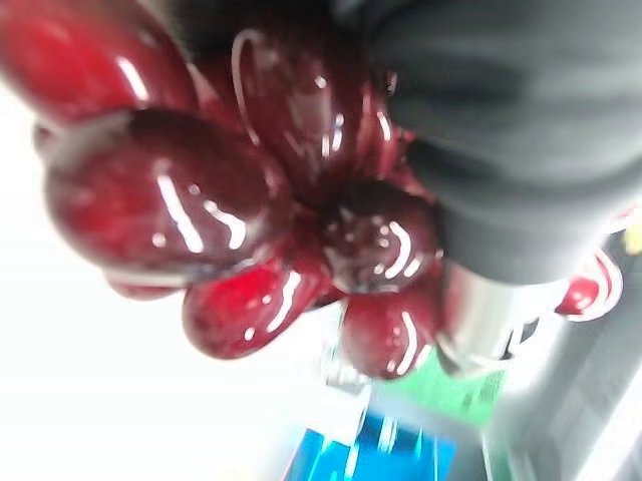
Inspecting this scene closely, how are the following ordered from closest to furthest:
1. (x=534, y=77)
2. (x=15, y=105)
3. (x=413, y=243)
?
1. (x=534, y=77)
2. (x=413, y=243)
3. (x=15, y=105)

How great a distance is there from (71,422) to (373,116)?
0.713 ft

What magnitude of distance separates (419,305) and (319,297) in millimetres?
29

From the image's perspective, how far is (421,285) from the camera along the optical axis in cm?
9.1

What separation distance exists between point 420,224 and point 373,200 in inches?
0.46

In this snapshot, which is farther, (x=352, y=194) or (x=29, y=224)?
(x=29, y=224)

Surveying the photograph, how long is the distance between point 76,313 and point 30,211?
0.187ft

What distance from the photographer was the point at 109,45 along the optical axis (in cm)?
5.1

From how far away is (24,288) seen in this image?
0.124 m

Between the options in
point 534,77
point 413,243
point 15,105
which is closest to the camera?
point 534,77

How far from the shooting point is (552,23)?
0.129 ft

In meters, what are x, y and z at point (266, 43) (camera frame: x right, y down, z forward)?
(-0.012, -0.043, 0.063)

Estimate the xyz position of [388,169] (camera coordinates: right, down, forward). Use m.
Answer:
(0.017, -0.024, 0.086)

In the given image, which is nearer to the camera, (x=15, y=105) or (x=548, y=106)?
(x=548, y=106)

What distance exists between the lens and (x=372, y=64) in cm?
6.4

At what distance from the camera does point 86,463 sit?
195 mm

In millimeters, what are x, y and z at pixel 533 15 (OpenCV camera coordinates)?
(26, -31, 40)

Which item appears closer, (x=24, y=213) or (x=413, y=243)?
(x=413, y=243)

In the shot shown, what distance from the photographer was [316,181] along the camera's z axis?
0.245 ft

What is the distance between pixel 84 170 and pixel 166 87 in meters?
0.022

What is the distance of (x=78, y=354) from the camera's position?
0.161m

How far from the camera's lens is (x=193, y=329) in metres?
0.078

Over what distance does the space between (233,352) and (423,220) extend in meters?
0.057
